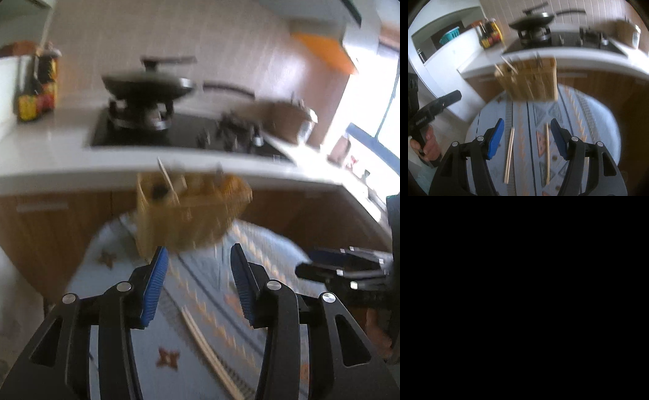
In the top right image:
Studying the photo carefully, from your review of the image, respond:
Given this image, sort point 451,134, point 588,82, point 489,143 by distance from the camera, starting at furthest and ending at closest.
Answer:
point 451,134 → point 588,82 → point 489,143

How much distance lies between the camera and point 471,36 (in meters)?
0.531

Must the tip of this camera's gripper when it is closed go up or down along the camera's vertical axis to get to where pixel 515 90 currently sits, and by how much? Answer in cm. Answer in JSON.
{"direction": "up", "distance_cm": 6.3}

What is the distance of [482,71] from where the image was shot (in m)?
0.461

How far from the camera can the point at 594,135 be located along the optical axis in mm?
213

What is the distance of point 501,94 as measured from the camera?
1.388 feet

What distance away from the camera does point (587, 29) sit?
397 mm

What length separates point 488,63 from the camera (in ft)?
1.435

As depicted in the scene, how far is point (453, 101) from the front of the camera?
0.414ft

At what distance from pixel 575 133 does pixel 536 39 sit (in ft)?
1.720

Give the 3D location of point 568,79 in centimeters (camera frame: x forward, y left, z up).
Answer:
(39.4, -18.6, 8.6)

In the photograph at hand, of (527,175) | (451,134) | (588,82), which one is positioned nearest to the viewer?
(527,175)

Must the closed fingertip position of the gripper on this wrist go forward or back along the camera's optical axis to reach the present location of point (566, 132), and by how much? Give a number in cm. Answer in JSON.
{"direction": "back", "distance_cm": 4.7}

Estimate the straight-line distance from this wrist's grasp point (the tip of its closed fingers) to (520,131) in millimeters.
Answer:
181

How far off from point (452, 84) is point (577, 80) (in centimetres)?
73.8

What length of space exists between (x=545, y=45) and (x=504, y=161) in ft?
1.707

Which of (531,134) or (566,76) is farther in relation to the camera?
(566,76)

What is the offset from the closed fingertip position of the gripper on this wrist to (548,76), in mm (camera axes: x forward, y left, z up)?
(110, -55, 94)

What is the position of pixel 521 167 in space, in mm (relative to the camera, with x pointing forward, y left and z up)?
(219, 18, -206)

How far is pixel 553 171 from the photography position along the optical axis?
19.2cm

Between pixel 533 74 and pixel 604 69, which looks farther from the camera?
pixel 604 69

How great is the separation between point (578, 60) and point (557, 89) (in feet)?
0.463

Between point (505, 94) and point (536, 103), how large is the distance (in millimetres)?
154

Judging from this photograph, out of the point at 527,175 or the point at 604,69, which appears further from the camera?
the point at 604,69

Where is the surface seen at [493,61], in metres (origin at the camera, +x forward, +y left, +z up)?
(0.433, 0.182, 0.191)

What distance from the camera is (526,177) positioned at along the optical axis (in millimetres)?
197

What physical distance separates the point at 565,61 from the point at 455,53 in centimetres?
68.6
